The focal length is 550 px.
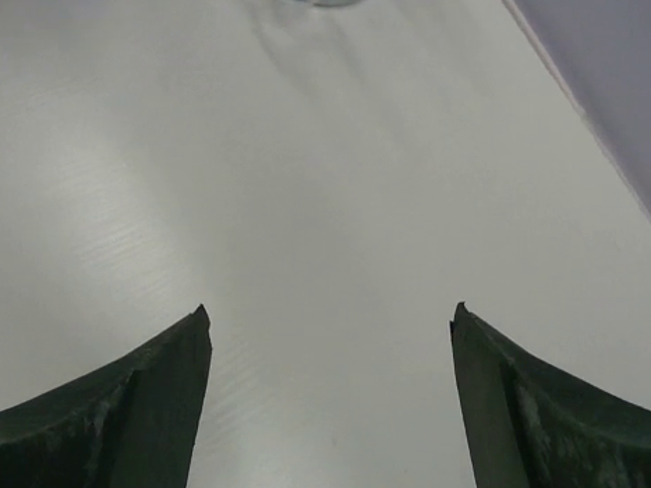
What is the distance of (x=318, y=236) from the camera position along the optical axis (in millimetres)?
425

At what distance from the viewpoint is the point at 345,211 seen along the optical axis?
0.44 metres

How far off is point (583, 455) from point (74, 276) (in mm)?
363

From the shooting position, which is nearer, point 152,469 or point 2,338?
point 152,469

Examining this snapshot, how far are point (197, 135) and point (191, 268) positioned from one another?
10.5cm

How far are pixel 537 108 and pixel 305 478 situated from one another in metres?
0.40

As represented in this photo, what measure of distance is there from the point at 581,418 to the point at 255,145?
38.5 cm

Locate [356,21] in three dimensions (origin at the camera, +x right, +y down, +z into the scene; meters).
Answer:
(0.028, -0.203, 0.503)

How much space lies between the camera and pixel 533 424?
3.33 inches

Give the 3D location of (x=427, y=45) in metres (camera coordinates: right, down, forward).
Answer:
(0.097, -0.188, 0.517)

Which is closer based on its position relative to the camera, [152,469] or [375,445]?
[152,469]

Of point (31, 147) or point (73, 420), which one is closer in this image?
point (73, 420)

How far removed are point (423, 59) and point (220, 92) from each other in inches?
7.63

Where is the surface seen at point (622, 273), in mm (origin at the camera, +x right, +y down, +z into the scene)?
(276, 28, 493)

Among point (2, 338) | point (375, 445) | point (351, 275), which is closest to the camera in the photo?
point (2, 338)

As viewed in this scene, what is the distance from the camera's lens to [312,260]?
1.369ft

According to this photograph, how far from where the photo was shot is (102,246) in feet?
1.25

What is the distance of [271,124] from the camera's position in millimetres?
445

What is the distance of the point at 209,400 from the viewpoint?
1.203 ft

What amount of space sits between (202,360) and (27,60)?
0.36m

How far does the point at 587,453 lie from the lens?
65 millimetres

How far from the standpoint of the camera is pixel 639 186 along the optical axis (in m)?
0.53

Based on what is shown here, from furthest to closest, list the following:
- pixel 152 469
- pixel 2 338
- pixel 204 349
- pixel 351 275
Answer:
pixel 351 275
pixel 2 338
pixel 204 349
pixel 152 469
